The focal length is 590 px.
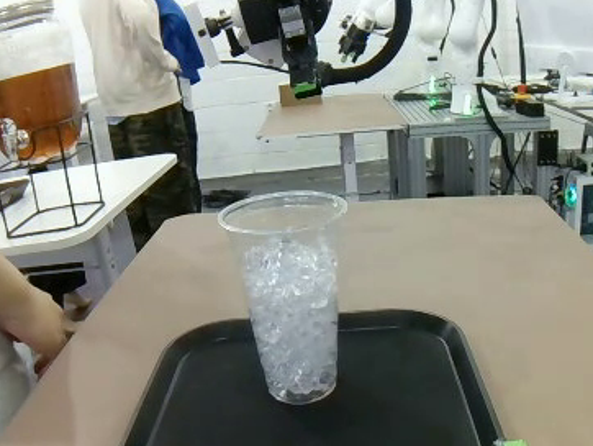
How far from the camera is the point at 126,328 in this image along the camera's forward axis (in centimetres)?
59.9

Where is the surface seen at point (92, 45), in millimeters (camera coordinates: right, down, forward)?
(-796, -705, 2173)

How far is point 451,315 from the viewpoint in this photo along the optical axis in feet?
1.81

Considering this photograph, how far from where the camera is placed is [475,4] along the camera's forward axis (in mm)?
2221

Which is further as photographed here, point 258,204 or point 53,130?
point 53,130

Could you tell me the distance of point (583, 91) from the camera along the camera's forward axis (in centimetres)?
230.0

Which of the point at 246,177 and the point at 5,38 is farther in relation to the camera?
the point at 246,177

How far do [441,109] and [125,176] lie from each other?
163.7 centimetres

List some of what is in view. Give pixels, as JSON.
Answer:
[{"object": "black wire stand", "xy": [46, 195]}]

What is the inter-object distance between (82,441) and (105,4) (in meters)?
2.00

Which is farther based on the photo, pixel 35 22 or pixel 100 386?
pixel 35 22

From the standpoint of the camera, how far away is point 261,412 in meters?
0.44

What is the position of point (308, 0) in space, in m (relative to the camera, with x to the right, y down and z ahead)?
(0.011, -0.229, 0.585)

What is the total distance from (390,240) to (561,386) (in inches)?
13.77

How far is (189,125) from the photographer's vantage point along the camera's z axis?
2549mm

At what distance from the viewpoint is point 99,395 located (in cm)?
48.4

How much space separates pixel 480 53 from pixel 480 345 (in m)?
2.05

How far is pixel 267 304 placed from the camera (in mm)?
413
